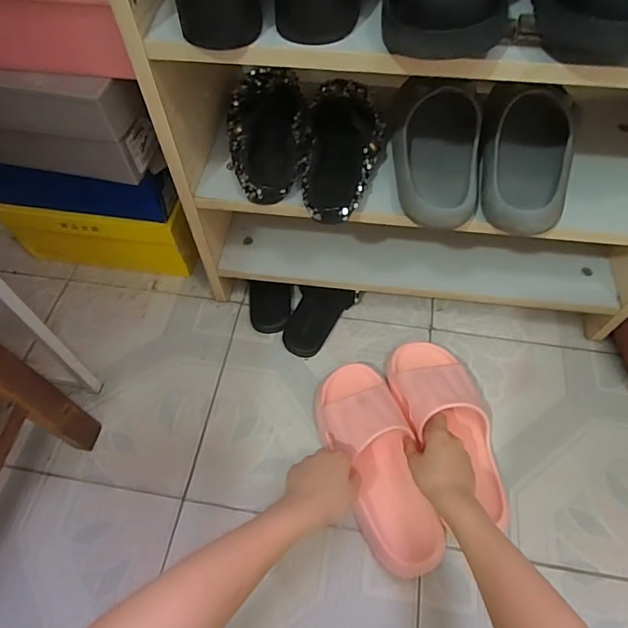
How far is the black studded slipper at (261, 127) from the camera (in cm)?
56.3
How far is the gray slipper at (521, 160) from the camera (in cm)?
53.4
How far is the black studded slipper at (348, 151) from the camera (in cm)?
54.5
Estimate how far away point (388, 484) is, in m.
0.546
